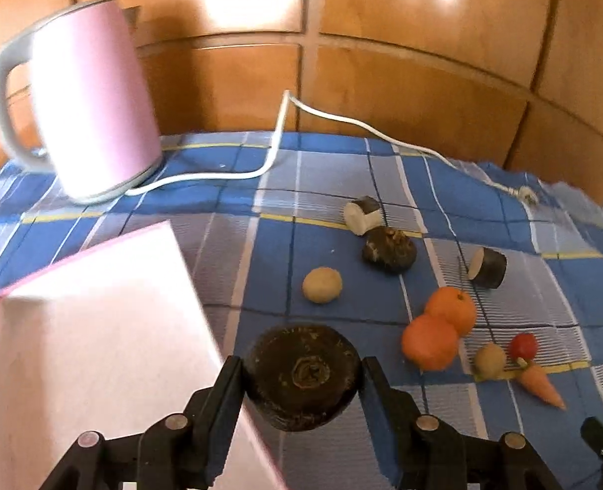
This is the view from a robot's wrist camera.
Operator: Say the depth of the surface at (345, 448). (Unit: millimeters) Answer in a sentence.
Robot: From where the picture was taken, the surface at (345, 448) is about 145 millimeters away.
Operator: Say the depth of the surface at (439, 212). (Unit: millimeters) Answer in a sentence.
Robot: From where the picture was taken, the surface at (439, 212) is about 332 millimeters away.
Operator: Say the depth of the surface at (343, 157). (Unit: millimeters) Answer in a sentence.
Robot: From where the picture was taken, the surface at (343, 157) is about 398 millimeters away.
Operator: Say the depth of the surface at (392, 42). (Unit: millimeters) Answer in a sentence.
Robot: From where the picture was taken, the surface at (392, 42) is about 360 millimeters away.
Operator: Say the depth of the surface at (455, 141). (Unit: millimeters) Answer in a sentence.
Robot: From where the picture was taken, the surface at (455, 141) is about 455 millimeters away.
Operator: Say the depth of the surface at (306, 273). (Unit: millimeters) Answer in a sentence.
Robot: From where the picture was taken, the surface at (306, 273) is about 246 millimeters away.
